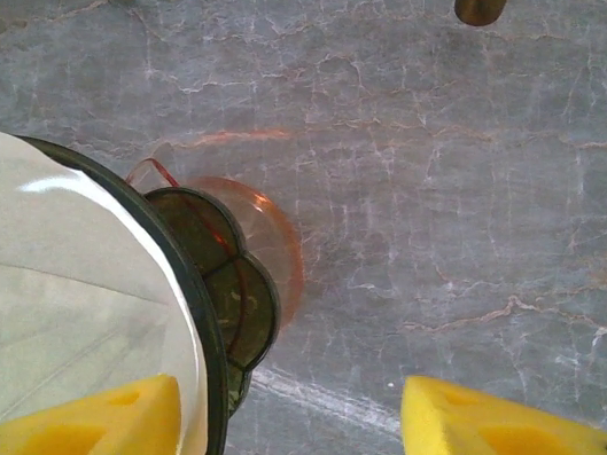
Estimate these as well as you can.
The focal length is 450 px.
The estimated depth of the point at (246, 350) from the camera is 16.1 cm.
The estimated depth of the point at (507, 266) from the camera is 24.5 cm.
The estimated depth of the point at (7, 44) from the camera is 26.6 cm.
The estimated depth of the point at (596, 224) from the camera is 24.0 cm.
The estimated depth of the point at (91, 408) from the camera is 7.3 cm.
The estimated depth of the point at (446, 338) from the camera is 24.8 cm.
